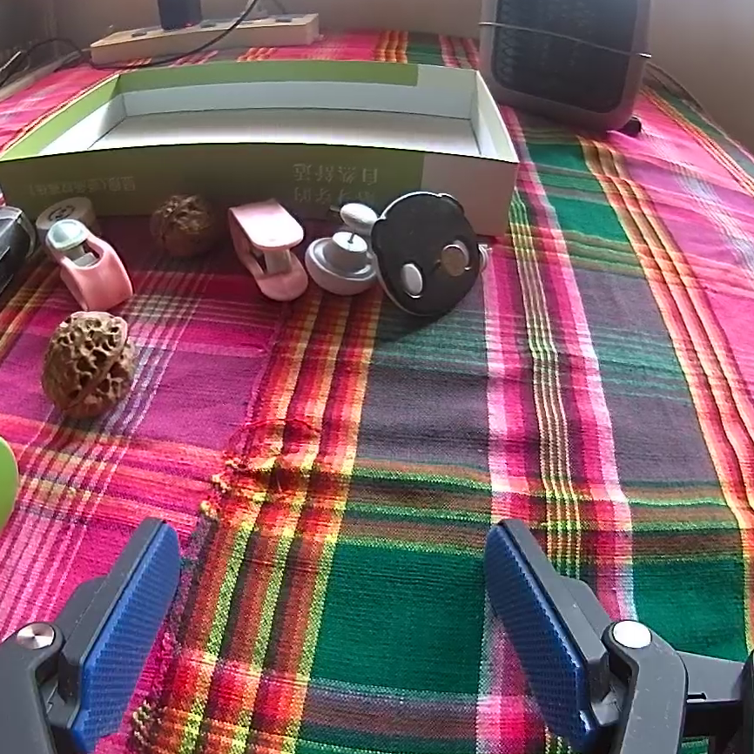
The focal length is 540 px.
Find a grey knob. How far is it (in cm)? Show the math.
Pixel: (340, 260)
Opposite edges: (329, 235), (352, 295)
Apparent span = √((352 - 329)² + (295 - 235)²) = 64 px
Physical span ≈ 2.2 cm
Depth = focal length × physical span / apparent span = 540 × 2.2 / 64 = 18.6 cm
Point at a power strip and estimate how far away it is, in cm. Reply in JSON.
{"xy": [205, 36], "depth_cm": 46.5}
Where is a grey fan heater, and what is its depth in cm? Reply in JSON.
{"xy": [565, 34], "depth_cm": 27.0}
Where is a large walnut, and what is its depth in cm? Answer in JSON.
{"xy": [88, 365], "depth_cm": 13.8}
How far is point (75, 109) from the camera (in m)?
0.264
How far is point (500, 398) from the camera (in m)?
0.155
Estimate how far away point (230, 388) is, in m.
0.158
